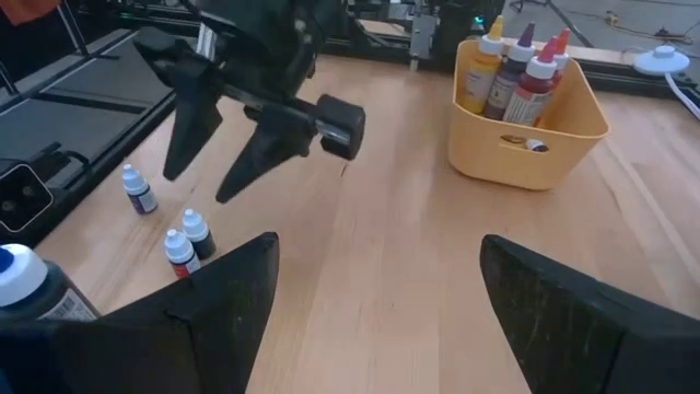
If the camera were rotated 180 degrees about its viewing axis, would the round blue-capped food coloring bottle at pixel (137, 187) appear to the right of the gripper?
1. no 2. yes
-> 2.
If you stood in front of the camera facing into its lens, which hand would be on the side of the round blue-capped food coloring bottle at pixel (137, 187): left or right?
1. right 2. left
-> 1.
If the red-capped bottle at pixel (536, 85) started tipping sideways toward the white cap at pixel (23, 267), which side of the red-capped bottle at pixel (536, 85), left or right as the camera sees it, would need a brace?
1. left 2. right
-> 1.
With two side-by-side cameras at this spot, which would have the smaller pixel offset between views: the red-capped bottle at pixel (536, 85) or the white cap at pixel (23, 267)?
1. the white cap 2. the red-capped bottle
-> 2.
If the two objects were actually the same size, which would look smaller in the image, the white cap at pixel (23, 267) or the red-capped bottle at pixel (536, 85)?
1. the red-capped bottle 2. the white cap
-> 1.
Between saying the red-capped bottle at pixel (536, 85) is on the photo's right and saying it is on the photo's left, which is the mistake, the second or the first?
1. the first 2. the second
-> 2.
